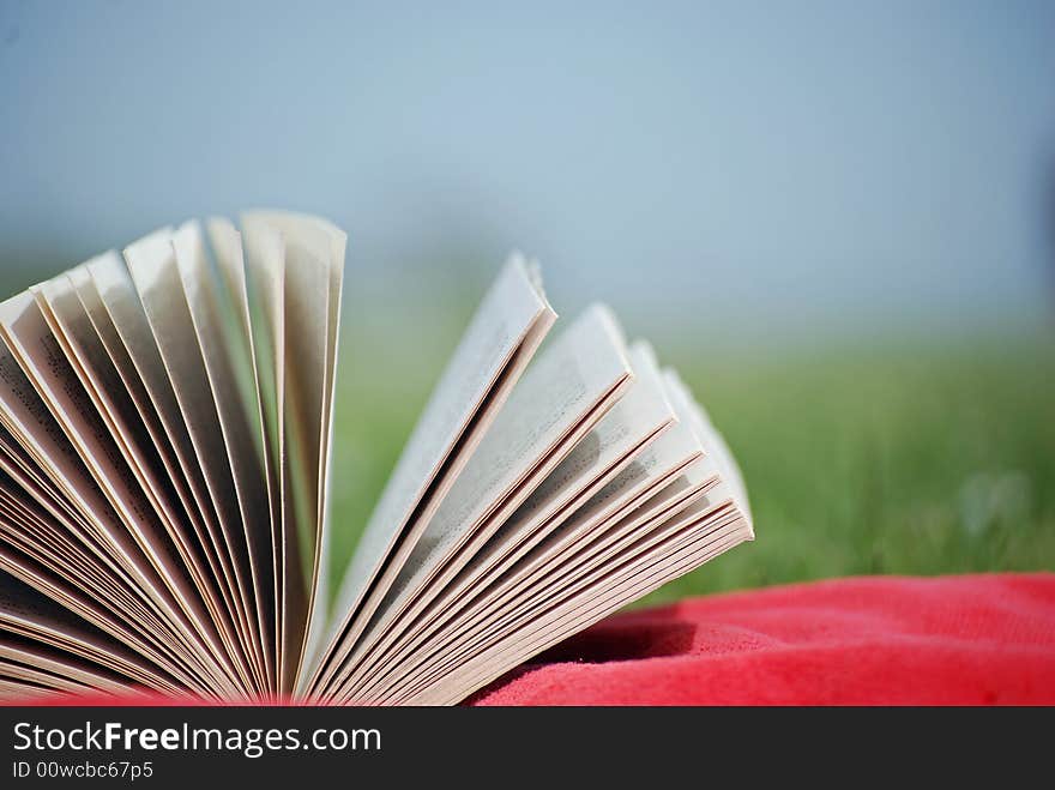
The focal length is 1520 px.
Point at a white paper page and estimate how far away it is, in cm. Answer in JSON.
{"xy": [312, 391], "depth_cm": 36.4}
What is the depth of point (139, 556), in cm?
35.0
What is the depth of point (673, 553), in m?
0.35
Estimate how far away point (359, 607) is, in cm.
34.9
